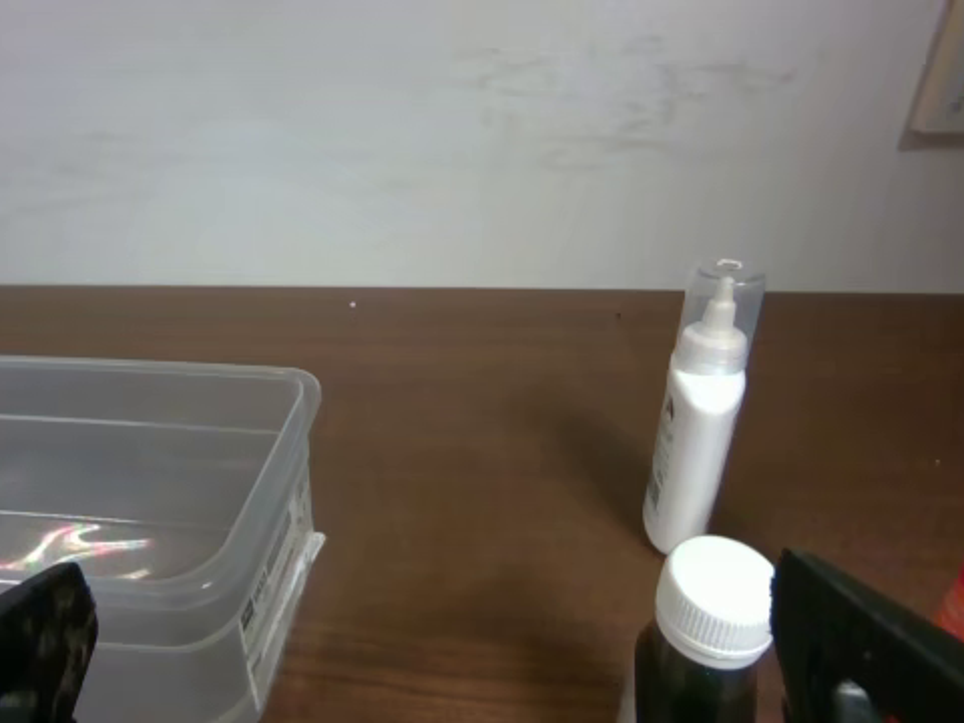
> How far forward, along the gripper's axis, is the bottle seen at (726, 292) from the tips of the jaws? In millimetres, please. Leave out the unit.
192
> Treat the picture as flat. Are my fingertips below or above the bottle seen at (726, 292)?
below
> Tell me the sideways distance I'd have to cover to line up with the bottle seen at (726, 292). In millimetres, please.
134 to the right
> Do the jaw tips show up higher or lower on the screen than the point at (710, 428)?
lower
